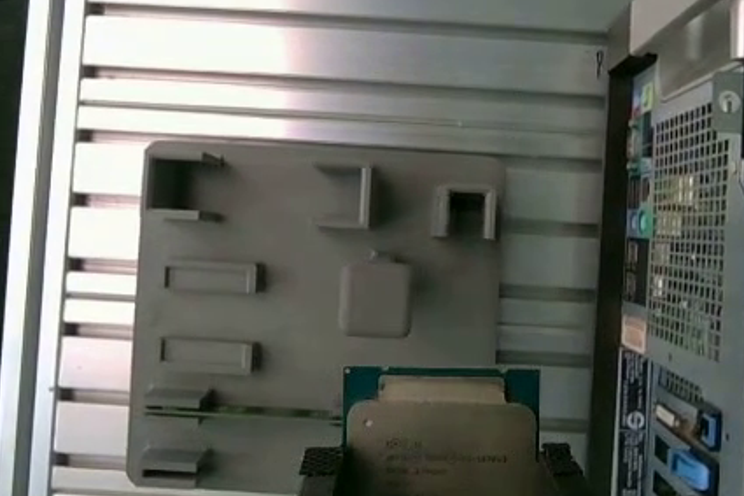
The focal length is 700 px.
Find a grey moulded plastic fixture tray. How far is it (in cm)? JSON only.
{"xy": [300, 262], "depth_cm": 41.9}
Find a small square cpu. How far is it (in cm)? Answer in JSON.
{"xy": [440, 440], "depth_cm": 15.3}
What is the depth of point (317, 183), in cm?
42.1
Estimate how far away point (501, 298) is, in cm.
42.6
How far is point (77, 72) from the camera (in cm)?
43.0
